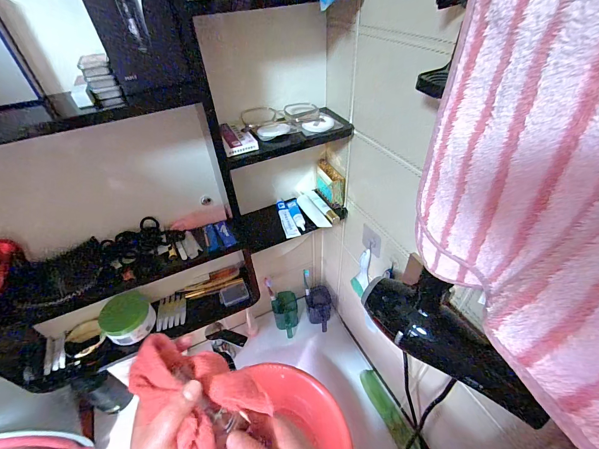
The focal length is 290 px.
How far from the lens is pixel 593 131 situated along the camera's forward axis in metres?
0.160

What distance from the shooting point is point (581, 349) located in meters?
0.154

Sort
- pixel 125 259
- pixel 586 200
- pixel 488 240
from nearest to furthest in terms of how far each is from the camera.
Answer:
pixel 586 200, pixel 488 240, pixel 125 259

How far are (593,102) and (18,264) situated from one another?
2.297ft

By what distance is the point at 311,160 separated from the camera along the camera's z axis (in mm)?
661

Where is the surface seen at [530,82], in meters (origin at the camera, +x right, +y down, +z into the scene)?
(0.133, -0.082, 0.167)

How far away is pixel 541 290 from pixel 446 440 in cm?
57.5

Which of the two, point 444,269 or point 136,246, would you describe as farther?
point 136,246

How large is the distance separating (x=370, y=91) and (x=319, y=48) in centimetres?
14.2

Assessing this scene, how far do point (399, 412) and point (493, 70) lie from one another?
0.798m

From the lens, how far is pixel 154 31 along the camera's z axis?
1.109 feet

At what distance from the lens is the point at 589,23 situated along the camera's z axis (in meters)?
0.137

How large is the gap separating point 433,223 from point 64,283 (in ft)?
1.888

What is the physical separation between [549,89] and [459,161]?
0.074 meters

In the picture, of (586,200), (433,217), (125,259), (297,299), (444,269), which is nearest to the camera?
(586,200)

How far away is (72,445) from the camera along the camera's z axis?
0.662 metres

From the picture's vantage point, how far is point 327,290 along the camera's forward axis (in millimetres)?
909

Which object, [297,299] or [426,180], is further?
[297,299]

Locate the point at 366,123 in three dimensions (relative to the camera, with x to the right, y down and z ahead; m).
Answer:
(0.113, -0.172, 0.492)

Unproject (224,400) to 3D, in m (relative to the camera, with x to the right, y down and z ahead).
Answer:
(-0.073, 0.170, 0.281)

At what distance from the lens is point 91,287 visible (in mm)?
490

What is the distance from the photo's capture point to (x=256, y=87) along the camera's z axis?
565mm
